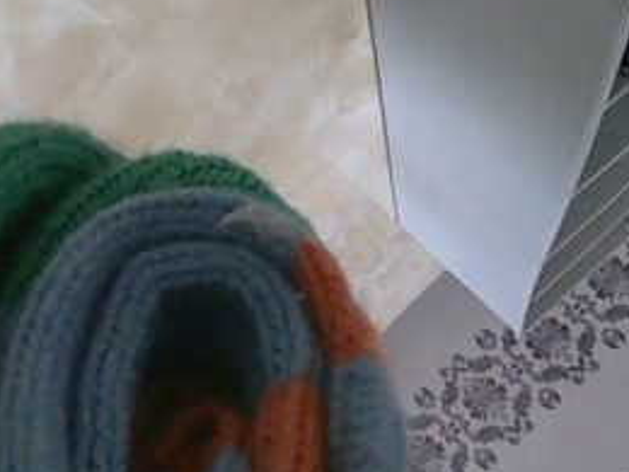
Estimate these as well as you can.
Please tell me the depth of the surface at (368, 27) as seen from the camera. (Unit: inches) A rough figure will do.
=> Relative to the camera, the surface at (368, 27) sits at a depth of 12 inches.
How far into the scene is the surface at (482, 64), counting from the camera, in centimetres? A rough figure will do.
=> The depth of the surface at (482, 64) is 27 centimetres.
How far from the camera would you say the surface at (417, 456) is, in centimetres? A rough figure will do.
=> Along the camera's viewing axis, the surface at (417, 456) is 70 centimetres out.
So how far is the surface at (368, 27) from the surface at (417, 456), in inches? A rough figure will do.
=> Taking depth into account, the surface at (368, 27) and the surface at (417, 456) are 18 inches apart.
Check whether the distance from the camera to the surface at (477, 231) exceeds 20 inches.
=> no
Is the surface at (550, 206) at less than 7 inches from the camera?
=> no
